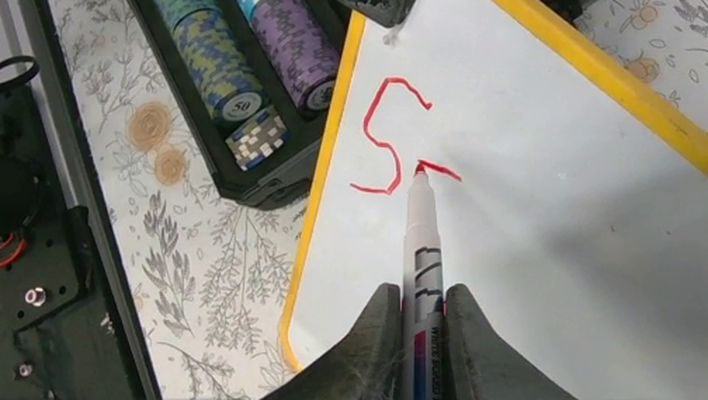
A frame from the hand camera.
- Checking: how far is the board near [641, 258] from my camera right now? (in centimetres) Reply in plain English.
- Somewhere near 15.2 centimetres.
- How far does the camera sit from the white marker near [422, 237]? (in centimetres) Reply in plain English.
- Looks like 15.6 centimetres.
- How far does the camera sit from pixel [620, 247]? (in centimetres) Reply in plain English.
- It's roughly 15.6 centimetres from the lens.
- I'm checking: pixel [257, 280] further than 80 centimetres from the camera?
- No.
